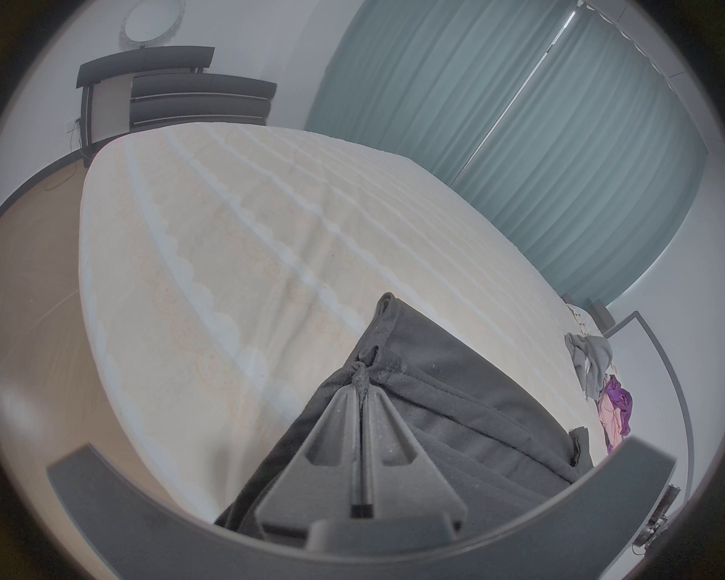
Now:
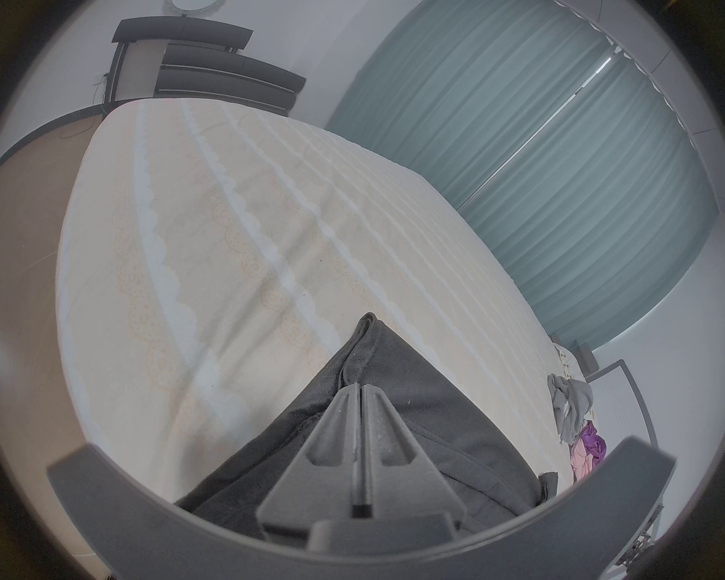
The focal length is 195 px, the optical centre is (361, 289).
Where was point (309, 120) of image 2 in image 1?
[289, 124]
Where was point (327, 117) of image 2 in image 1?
[304, 118]
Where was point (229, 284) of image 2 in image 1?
[257, 289]
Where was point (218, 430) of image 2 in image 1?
[273, 416]
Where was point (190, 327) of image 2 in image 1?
[232, 331]
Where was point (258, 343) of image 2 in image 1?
[294, 334]
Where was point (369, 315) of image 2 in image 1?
[387, 295]
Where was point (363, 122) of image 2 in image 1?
[341, 116]
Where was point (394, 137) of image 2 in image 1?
[375, 125]
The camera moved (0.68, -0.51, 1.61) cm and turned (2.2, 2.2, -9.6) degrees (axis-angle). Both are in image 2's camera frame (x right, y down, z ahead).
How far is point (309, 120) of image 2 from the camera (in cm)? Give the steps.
Same point in image 1: (289, 124)
Lens distortion: too large to triangulate
Estimated depth: about 165.3 cm
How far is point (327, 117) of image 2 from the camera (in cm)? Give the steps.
Same point in image 1: (304, 118)
Lens distortion: too large to triangulate
Estimated depth: about 170.9 cm
